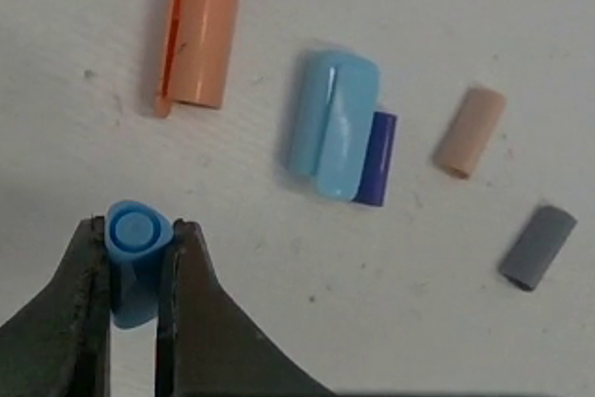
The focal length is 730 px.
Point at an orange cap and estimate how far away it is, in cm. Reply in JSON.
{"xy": [202, 17], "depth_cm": 20.3}
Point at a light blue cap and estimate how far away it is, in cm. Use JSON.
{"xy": [138, 233], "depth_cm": 13.5}
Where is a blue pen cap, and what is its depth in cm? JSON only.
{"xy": [331, 138], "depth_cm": 21.9}
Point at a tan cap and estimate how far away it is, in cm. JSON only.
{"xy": [480, 112], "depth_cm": 24.4}
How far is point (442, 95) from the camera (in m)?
0.248
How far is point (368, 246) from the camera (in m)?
0.241
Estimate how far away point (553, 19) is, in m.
0.261
